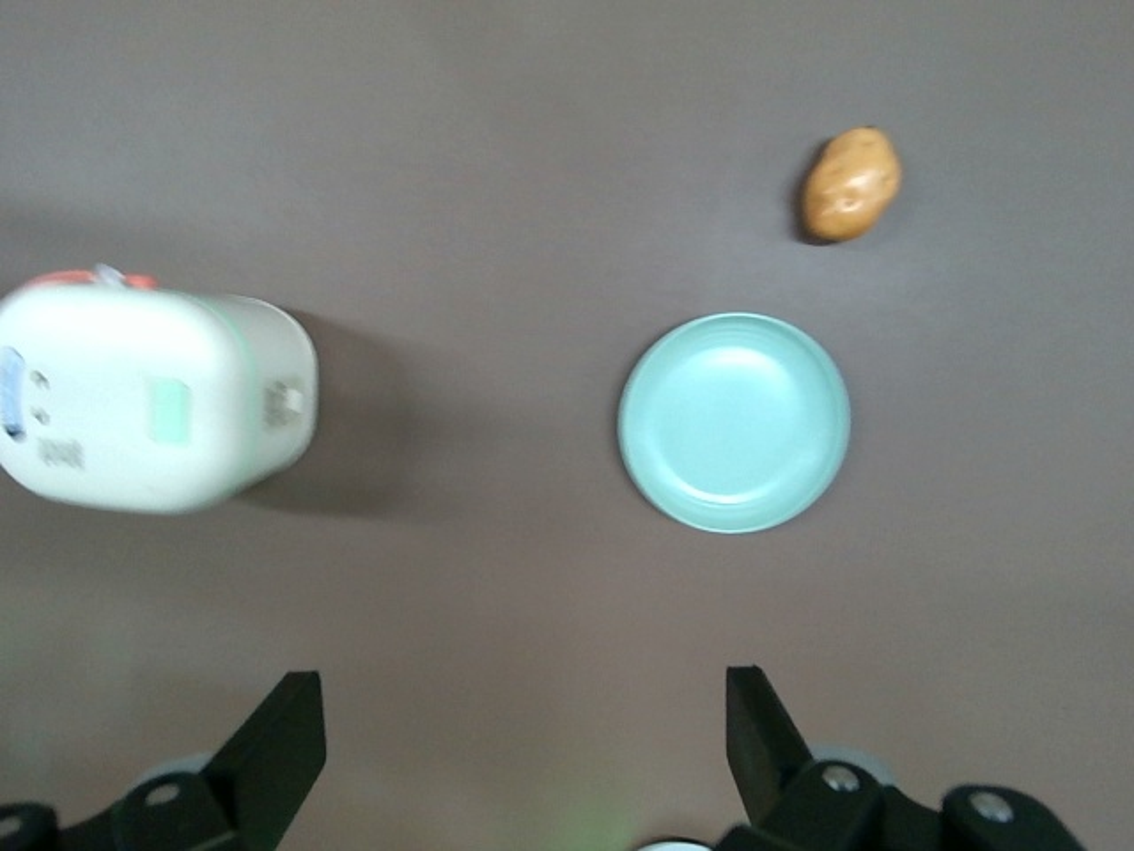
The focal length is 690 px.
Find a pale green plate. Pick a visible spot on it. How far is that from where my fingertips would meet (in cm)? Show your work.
Where the fingertips would meet: at (532, 661), depth ≈ 15.5 cm
Pale green plate: at (734, 421), depth ≈ 60.8 cm
Ahead = object depth − fingertip depth = 60.8 − 15.5 = 45.3 cm
Right of the fingertips ≈ 15.2 cm
Down from the fingertips ≈ -5.8 cm
Total distance = √(ahead² + right² + down²) = √(45.3² + 15.2² + (-5.8)²) = 48.1 cm
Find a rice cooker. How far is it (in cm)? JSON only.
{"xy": [153, 399], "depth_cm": 45.7}
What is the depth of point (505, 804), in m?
0.691
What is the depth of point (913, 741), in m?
0.651
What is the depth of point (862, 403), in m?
0.605
